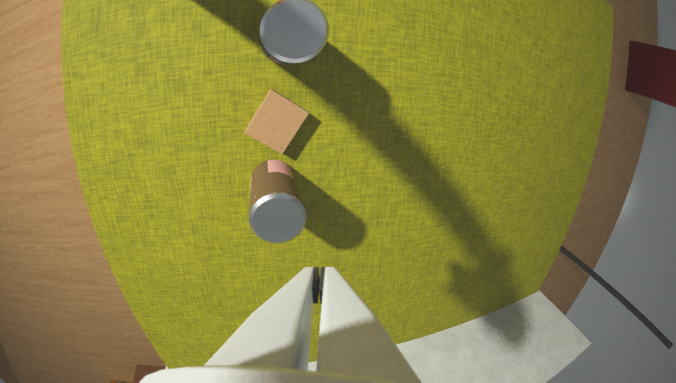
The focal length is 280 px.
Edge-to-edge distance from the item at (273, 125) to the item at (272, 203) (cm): 1.4
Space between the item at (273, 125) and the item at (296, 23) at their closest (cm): 3.5
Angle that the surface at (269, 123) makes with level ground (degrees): 0
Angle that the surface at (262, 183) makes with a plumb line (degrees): 0
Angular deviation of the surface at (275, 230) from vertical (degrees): 90
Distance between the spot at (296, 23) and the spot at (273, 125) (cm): 15.7
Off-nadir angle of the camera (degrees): 29
